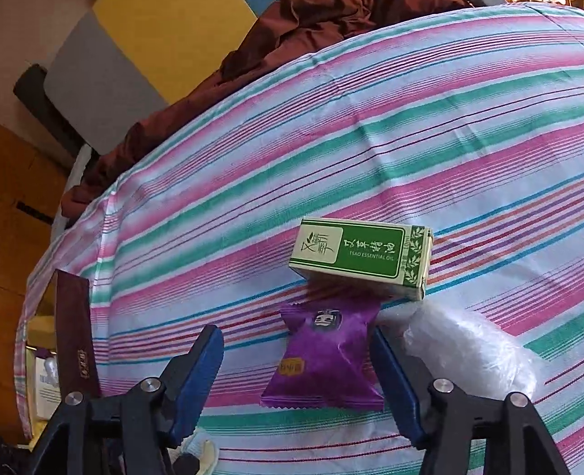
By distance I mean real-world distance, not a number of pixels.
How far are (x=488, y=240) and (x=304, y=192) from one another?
0.426 feet

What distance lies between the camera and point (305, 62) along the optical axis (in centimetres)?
27.7

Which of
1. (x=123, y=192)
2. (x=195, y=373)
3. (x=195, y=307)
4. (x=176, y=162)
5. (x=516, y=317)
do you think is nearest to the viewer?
(x=195, y=373)

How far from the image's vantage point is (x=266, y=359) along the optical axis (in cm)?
16.3

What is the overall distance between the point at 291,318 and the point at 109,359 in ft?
0.787

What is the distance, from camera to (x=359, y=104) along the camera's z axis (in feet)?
0.698

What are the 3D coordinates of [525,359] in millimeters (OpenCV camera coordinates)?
(96, 48, 76)

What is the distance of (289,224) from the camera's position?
19.7cm

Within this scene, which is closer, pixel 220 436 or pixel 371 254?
pixel 371 254

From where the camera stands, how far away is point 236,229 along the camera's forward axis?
21.7cm

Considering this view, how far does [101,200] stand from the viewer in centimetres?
38.0

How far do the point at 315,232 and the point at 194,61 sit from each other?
0.798 m

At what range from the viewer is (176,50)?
0.635 m

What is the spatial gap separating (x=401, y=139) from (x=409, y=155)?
1.6 centimetres

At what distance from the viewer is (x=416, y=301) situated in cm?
13.8

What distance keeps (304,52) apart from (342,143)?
241 mm

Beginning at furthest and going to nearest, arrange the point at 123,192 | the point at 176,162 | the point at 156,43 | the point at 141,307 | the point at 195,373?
the point at 156,43 > the point at 123,192 > the point at 176,162 > the point at 141,307 > the point at 195,373

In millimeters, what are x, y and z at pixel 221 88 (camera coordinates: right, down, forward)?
(-93, -198, 326)

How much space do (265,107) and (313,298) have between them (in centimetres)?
20.2

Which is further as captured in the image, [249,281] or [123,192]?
[123,192]

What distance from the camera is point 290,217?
20.0cm

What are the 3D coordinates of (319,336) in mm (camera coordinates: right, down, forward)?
(13, 45, 122)

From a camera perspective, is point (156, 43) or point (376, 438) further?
point (156, 43)
